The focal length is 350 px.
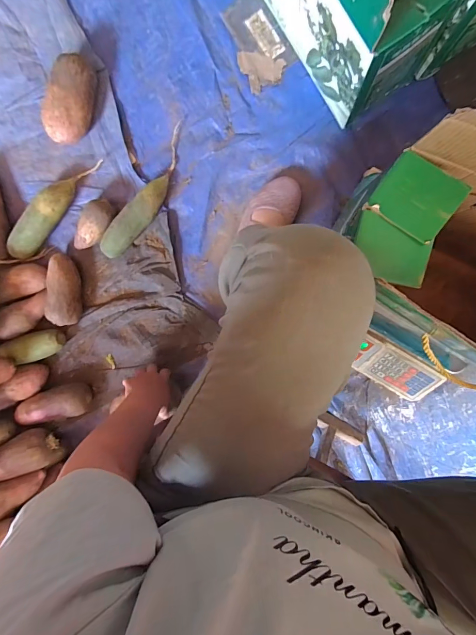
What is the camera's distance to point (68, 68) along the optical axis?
60.7 cm

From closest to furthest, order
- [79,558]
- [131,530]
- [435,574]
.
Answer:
1. [79,558]
2. [131,530]
3. [435,574]

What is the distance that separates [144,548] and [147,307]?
1.848 ft

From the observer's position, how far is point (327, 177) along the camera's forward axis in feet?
2.19

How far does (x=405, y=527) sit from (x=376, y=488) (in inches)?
1.89

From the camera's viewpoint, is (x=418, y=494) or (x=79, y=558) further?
(x=418, y=494)

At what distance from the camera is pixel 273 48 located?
0.64 m

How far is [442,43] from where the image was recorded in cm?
51.6

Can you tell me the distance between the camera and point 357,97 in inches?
20.44

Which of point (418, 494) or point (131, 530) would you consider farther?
point (418, 494)

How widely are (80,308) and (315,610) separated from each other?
2.175ft

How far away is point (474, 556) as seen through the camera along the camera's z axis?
362 mm

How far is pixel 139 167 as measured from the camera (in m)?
0.69

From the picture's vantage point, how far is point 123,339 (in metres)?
0.73

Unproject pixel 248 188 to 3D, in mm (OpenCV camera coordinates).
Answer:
(20, -254, 682)

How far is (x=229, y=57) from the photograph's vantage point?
64.7 cm

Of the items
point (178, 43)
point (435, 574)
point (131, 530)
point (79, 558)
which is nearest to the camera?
point (79, 558)

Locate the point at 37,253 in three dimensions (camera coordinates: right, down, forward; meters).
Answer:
(-0.414, -0.133, 0.716)

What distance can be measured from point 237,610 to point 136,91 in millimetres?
790

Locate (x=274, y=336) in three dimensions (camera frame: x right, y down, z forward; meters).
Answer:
(0.026, 0.014, 0.249)

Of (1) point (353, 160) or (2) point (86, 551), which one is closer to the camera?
(2) point (86, 551)

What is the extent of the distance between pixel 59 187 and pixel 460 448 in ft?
3.16

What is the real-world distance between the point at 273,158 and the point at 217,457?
22.35 inches
